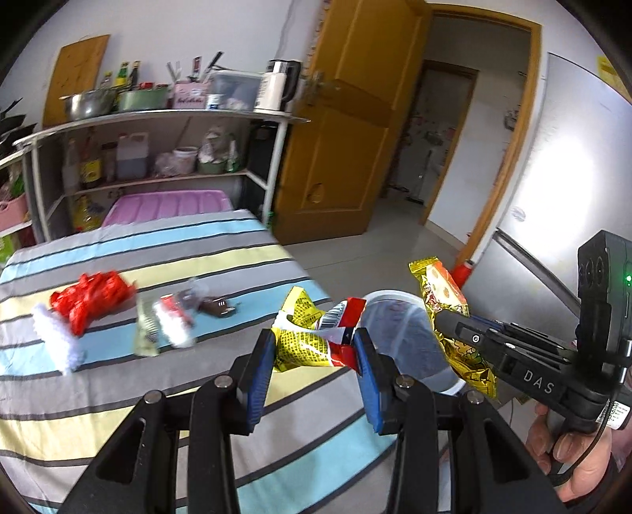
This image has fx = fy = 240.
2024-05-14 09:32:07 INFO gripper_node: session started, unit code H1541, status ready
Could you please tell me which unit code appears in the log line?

The unit code in the log line is H1541.

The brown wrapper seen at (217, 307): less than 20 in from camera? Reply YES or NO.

YES

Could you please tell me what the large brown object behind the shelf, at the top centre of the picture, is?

An open wooden door

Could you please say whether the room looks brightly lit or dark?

Brightly lit

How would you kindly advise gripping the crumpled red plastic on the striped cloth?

Pinch it gently from above

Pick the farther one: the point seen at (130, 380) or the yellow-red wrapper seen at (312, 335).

the point seen at (130, 380)

